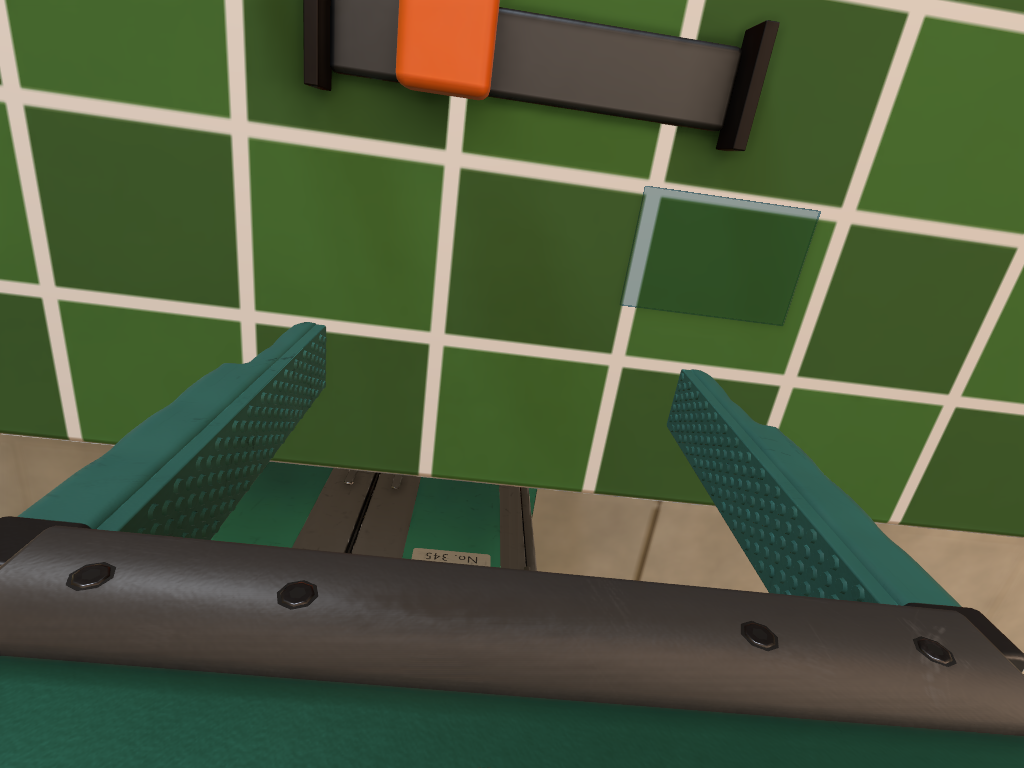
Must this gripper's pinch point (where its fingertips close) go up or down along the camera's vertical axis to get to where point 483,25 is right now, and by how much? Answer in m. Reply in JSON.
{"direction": "up", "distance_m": 0.179}

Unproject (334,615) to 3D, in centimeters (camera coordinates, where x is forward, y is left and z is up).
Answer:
(6.6, 2.1, -2.7)

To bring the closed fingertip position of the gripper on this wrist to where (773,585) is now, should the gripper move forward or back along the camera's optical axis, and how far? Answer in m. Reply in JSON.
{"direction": "back", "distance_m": 0.077}

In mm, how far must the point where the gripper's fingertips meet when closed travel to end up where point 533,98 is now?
212

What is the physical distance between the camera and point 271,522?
0.595m

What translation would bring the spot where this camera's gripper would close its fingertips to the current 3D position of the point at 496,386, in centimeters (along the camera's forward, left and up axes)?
(20.8, 0.8, -0.4)

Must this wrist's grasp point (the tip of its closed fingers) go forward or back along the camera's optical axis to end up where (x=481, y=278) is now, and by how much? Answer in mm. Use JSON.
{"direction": "forward", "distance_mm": 176}

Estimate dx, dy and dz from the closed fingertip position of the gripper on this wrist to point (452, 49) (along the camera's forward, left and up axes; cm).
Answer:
(8.0, 2.7, 16.9)

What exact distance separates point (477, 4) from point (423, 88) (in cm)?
4.8

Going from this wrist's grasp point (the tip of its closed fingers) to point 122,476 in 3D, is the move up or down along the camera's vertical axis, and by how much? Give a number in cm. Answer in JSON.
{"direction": "down", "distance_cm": 1.9}

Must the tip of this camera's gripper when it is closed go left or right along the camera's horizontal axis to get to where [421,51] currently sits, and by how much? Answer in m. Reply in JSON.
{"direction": "left", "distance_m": 0.043}

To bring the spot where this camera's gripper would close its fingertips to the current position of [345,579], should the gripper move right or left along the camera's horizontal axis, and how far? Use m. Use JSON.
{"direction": "left", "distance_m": 0.018}

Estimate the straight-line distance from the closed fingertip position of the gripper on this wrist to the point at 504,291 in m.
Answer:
0.191

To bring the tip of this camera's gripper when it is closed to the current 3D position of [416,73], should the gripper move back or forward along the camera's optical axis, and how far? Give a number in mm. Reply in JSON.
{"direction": "forward", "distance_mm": 84}

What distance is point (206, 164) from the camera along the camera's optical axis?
1.157 ft

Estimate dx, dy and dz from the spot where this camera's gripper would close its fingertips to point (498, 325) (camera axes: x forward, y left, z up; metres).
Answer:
(0.190, 0.006, 0.039)

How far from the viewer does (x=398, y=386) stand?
414 mm

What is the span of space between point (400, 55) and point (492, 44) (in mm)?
48

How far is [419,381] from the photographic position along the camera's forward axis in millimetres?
413

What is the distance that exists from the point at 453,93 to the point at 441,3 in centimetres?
4.0
